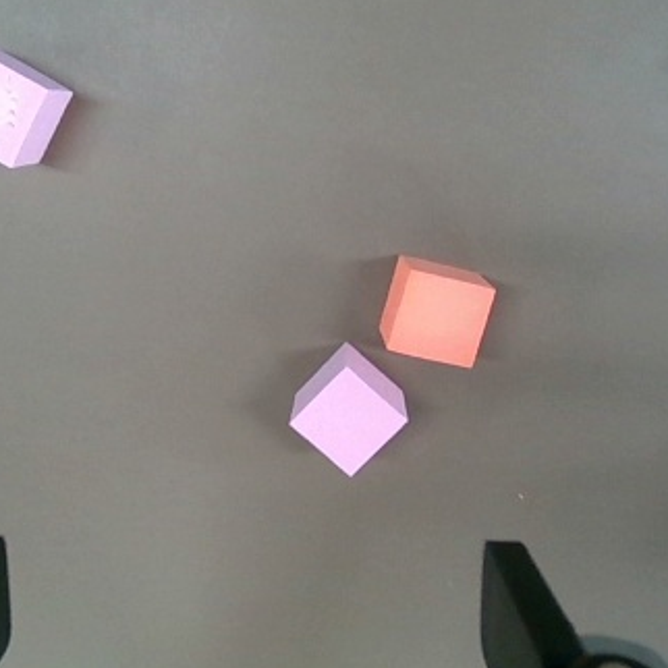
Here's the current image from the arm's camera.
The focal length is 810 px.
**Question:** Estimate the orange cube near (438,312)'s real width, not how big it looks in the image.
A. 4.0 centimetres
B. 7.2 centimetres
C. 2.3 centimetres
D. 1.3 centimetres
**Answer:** B. 7.2 centimetres

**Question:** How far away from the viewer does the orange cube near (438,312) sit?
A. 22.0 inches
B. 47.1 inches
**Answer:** A. 22.0 inches

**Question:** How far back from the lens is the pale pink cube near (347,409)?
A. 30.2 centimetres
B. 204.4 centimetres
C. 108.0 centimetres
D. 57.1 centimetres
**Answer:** D. 57.1 centimetres

